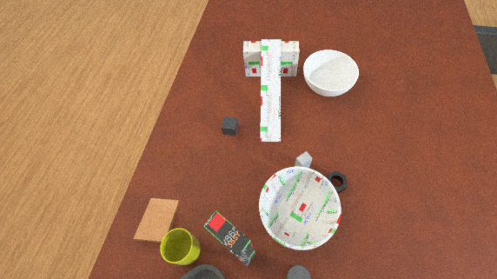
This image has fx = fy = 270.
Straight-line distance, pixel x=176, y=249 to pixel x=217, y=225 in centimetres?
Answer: 18.9 centimetres.
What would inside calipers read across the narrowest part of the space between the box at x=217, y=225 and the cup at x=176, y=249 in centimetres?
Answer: 3.7 centimetres.
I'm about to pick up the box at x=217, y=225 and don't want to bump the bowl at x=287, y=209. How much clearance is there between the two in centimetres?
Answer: 3.4 centimetres.
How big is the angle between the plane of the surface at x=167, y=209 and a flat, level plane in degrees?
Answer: 15°.
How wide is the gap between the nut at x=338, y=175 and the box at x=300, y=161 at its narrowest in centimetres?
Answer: 3.8 centimetres.
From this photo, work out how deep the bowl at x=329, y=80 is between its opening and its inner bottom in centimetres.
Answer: 4.7 centimetres.
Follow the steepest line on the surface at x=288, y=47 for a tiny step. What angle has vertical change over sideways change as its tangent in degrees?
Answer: 2°.
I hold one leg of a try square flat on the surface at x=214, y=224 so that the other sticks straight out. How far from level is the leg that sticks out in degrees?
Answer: 90°.
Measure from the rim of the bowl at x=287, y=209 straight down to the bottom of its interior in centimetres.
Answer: 6.0 centimetres.
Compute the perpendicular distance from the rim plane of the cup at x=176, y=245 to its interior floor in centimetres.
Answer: 6.5 centimetres.
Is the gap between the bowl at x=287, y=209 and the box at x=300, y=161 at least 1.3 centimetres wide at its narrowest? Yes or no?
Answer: No.
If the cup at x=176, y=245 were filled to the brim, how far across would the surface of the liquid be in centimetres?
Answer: 4.9 centimetres.
